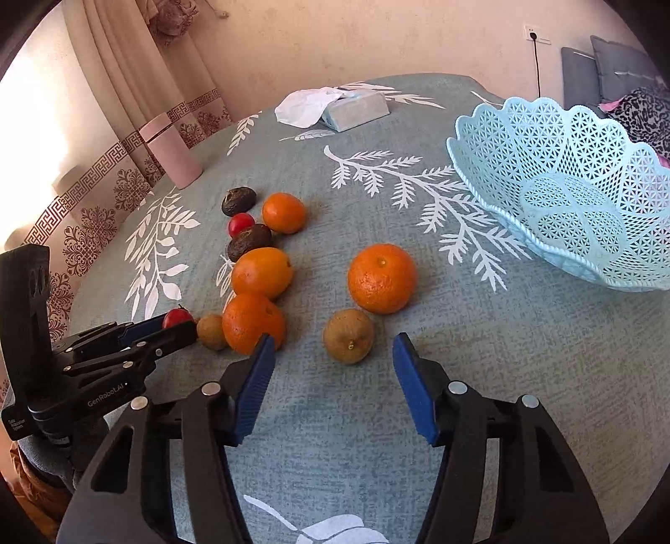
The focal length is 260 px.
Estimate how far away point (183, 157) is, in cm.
40.3
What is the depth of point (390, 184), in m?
0.222
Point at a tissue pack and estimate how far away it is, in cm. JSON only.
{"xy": [350, 112], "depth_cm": 31.7}
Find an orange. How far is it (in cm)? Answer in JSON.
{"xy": [382, 273], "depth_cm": 13.0}
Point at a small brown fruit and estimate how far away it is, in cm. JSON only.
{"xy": [350, 329], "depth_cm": 12.0}
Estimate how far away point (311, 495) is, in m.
0.090
